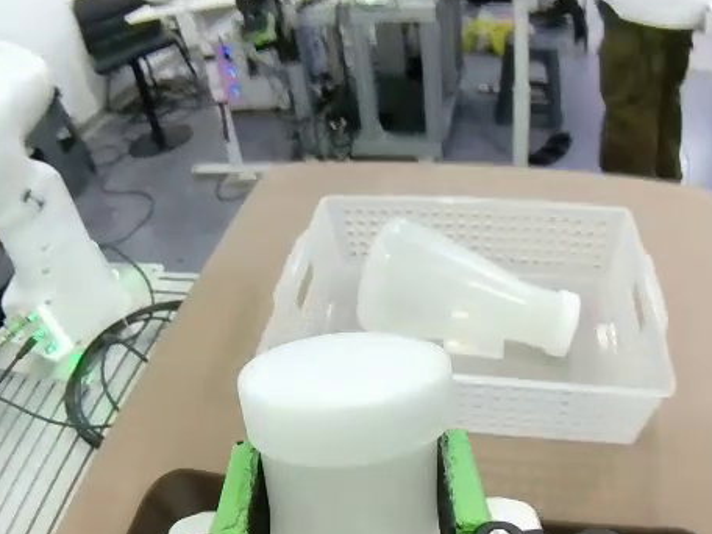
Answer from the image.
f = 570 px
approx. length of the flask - 17 centimetres.
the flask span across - 8 centimetres.
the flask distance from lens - 43 centimetres.
